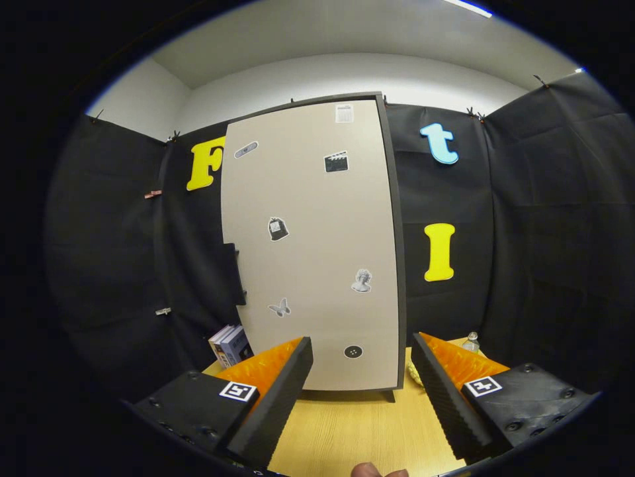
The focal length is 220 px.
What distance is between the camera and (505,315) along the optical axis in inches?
27.91

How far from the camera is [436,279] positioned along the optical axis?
87.5 centimetres

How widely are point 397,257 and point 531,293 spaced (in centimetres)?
84.9

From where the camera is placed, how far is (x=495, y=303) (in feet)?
2.633

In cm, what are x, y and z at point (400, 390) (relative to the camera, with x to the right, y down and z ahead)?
(22.3, 53.2, 46.7)

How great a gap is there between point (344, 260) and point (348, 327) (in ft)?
0.504

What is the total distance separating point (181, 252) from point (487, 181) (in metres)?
1.624

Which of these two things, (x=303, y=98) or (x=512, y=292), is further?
(x=303, y=98)

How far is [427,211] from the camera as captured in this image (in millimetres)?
881

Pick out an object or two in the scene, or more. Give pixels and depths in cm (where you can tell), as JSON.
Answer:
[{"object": "small bottle", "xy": [471, 341], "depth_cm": 43.6}, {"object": "wooden table", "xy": [354, 430]}, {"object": "shoe cabinet", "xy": [315, 244], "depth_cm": 38.4}]

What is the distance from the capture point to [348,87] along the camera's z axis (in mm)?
953

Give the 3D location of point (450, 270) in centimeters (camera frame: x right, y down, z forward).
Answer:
(61.3, 17.1, 86.6)

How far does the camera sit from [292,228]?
1.284 feet

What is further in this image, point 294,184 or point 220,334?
point 220,334

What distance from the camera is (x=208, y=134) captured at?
962mm

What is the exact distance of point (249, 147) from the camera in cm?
40.4

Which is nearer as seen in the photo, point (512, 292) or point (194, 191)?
point (512, 292)

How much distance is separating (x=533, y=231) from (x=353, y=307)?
35.64 inches
